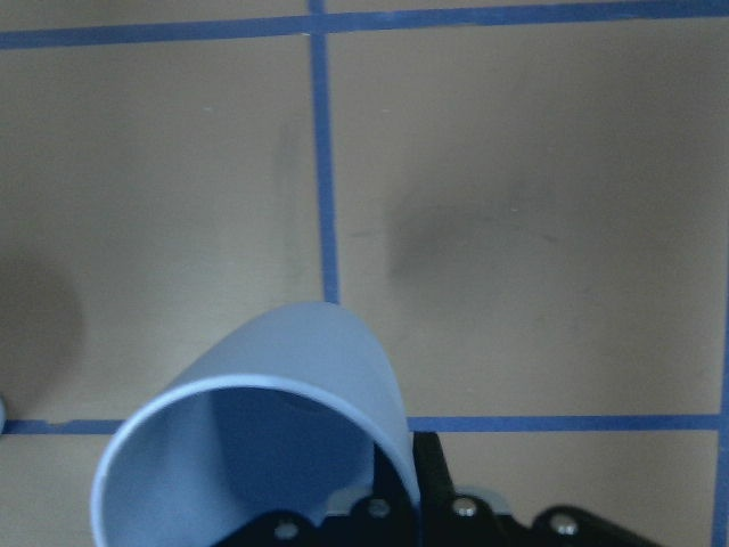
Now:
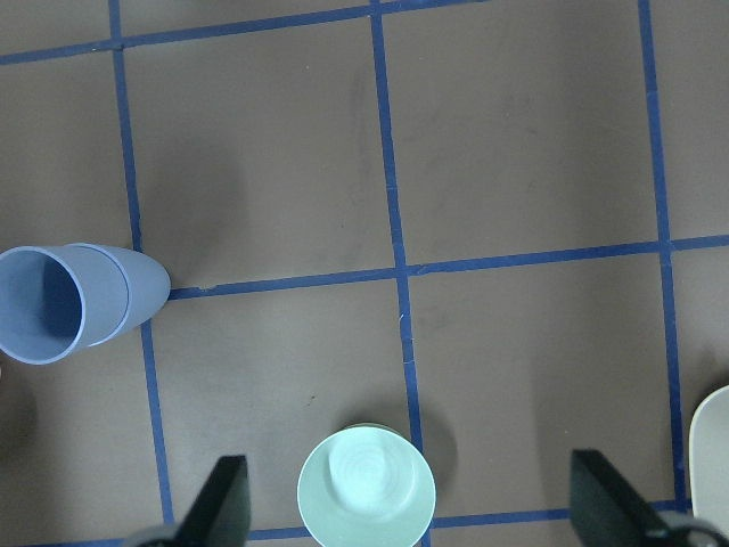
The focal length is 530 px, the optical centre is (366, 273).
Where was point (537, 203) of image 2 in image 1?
[547, 346]
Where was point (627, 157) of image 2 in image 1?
[691, 289]
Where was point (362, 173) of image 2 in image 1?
[287, 281]
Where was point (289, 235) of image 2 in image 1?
[176, 362]
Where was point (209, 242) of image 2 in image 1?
[58, 361]
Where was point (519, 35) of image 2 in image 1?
[546, 85]
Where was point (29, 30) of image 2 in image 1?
out of view
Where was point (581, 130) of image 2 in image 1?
[626, 242]
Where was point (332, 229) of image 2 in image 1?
hidden
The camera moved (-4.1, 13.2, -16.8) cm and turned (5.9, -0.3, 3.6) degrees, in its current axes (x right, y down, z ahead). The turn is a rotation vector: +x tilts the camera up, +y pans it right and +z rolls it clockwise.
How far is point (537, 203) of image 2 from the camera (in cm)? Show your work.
Same point in image 1: (547, 346)
Lens distortion: small
Without the rotation = (547, 346) rotated by (-5.9, 0.3, -3.6) degrees = (560, 391)
Shift in y = 391 − 203 = 188 px
Pixels from centre = 391 − 273 = 118 px
Depth = (focal length × move down − pixels from centre × move ahead) / shift = (530 × 13.2 − 118 × (-16.8)) / 188 = (6996 − (-1982.4)) / 188 = 8978.4 / 188 = 47.8 cm
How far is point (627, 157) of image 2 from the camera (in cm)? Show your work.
Same point in image 1: (691, 289)
Lens distortion: small
Without the rotation = (691, 289) rotated by (-5.9, 0.3, -3.6) degrees = (699, 323)
Shift in y = 323 − 157 = 166 px
Pixels from centre = 323 − 273 = 50 px
Depth = (focal length × move down − pixels from centre × move ahead) / shift = (530 × 13.2 − 50 × (-16.8)) / 166 = (6996 − (-840)) / 166 = 7836 / 166 = 47.2 cm
